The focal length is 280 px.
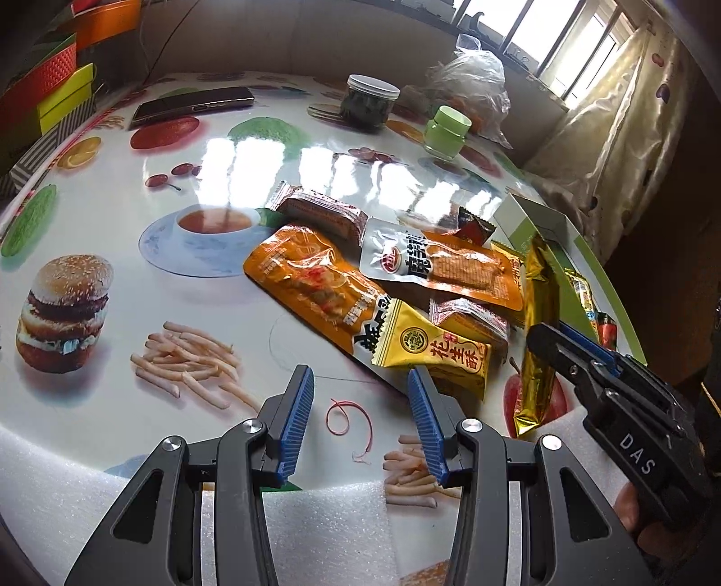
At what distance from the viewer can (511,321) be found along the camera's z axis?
0.186 m

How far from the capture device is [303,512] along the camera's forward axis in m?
0.094

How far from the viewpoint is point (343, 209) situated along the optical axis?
0.176 m

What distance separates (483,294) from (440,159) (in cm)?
23.5

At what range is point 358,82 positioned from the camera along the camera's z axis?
26.2 cm

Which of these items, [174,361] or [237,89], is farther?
[237,89]

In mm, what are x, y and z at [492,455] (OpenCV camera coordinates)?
(37, 42, 61)

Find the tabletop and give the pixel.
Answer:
[113, 397]

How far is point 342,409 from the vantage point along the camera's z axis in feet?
0.424

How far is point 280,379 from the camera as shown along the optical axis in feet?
0.420

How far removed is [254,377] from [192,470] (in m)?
0.065

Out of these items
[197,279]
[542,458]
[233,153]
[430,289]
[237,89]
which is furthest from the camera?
[237,89]

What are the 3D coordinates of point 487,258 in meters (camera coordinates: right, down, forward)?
(0.099, -0.034, 0.196)

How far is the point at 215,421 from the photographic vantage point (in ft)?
0.352

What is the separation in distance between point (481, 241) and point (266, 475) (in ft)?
0.703

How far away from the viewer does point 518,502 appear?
0.384ft

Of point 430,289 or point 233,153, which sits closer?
point 430,289

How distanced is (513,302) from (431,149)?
0.247 m
